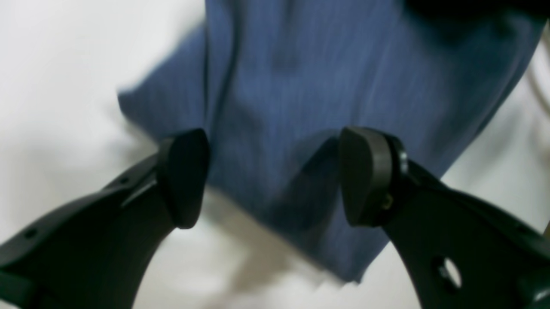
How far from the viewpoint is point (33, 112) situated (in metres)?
0.142

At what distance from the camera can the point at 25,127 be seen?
0.463 ft

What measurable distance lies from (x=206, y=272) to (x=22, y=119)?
0.149 metres

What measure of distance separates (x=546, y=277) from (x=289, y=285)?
0.412ft

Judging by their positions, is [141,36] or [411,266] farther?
[141,36]

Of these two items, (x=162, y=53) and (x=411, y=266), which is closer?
(x=411, y=266)

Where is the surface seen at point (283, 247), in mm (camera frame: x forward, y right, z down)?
(146, 3, 57)

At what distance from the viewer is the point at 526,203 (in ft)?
0.581

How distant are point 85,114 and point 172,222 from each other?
0.112 metres

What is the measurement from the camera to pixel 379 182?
2.84 inches

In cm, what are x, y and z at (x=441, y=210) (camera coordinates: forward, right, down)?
(6.2, 4.3, 1.4)

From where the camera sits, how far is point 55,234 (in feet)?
0.158

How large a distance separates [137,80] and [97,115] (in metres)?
0.033

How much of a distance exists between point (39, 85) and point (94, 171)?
6.5 cm

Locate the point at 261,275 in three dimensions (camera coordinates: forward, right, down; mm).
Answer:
(144, -12, 73)

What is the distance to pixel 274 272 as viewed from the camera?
145mm

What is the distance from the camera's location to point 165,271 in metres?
0.143

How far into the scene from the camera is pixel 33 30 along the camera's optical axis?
144 mm

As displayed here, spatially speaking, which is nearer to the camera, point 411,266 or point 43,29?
point 411,266

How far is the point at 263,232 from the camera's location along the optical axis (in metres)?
0.146

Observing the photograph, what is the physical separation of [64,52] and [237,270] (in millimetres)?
174
